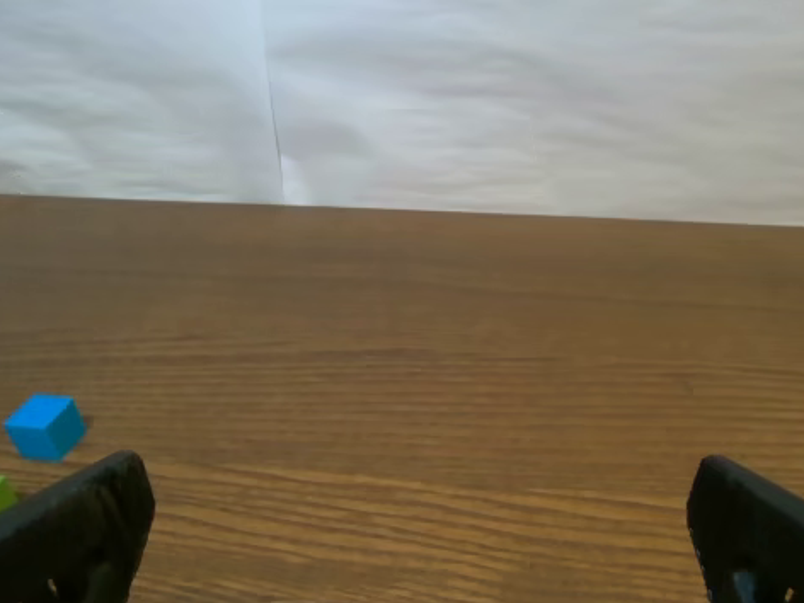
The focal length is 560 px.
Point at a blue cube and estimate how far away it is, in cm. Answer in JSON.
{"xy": [43, 426], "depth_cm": 31.6}
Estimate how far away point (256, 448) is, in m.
0.336
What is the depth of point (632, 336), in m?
0.432
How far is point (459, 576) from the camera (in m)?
0.266
